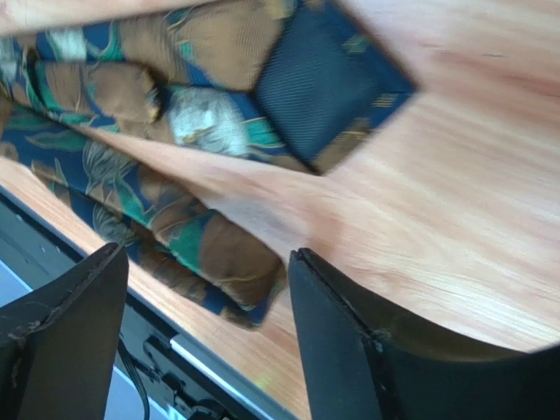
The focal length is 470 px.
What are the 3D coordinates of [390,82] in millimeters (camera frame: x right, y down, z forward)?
(39, -47, 179)

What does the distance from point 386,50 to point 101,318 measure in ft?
0.440

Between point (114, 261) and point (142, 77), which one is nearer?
point (114, 261)

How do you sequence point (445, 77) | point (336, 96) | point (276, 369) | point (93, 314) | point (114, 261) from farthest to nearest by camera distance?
point (276, 369), point (336, 96), point (445, 77), point (114, 261), point (93, 314)

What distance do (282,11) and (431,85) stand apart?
6.3 centimetres

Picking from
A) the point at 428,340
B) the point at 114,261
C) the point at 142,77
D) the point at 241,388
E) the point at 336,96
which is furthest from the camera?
the point at 241,388

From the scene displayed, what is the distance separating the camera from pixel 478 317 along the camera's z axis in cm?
20.9

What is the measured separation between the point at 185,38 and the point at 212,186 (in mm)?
84

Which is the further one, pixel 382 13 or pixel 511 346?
pixel 511 346

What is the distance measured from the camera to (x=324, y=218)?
9.08 inches

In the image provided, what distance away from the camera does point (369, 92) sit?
184mm

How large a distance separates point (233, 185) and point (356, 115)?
0.296 ft

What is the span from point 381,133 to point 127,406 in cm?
46.9

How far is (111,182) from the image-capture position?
11.63 inches

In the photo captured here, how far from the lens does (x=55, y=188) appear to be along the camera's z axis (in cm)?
33.7

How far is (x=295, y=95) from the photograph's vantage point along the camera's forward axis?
20.1 cm

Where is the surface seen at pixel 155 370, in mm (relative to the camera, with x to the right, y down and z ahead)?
(-116, 148, 423)

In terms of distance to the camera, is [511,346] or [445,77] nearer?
[445,77]

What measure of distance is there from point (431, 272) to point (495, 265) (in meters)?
0.026

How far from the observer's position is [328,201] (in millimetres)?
225

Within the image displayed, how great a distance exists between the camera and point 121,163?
0.299m

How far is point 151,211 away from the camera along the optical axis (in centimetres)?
28.0

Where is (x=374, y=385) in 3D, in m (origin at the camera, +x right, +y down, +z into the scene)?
(0.014, 0.026, 0.074)
